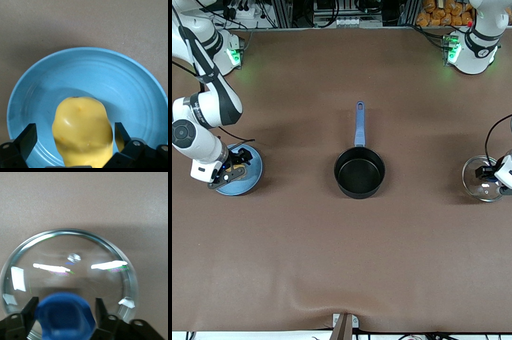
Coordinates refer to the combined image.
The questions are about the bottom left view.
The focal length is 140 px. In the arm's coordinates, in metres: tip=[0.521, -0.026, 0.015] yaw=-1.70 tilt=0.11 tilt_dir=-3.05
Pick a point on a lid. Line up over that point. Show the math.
Lid: at (68, 276)
Where the gripper would land: (67, 308)
Error right in the picture: about 0.002 m
Error up in the picture: about 0.034 m
Picture right, in the arm's axes = (cos(yaw), sin(yaw)) = (cos(-1.70), sin(-1.70)) = (-0.129, -0.992)
Picture up, in the arm's axes = (-sin(yaw), cos(yaw)) = (0.992, -0.129)
Move = error right * picture right + error up * picture up = 0.002 * (-0.129, -0.992) + 0.034 * (0.992, -0.129) = (0.033, -0.006) m
Target = tip + move = (0.521, -0.026) + (0.033, -0.006) = (0.554, -0.032) m
Distance to move = sqrt(0.033^2 + (-0.006)^2) = 0.034 m
Lined up already (within 0.02 m)? 0.034 >= 0.02, so no
